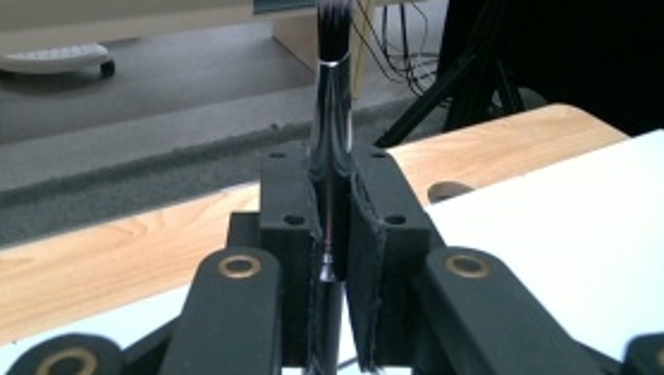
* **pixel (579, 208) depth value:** 0.44 m
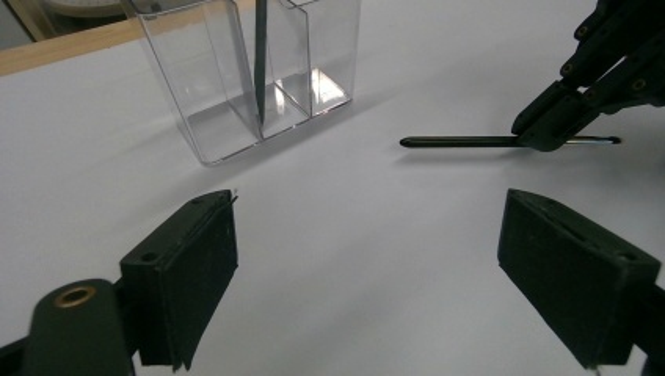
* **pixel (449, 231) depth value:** 0.20 m
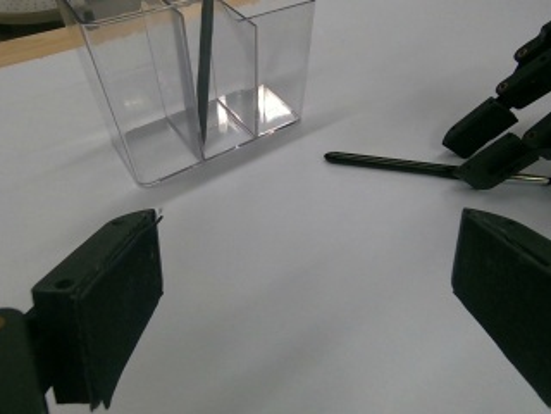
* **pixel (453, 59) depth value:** 0.34 m
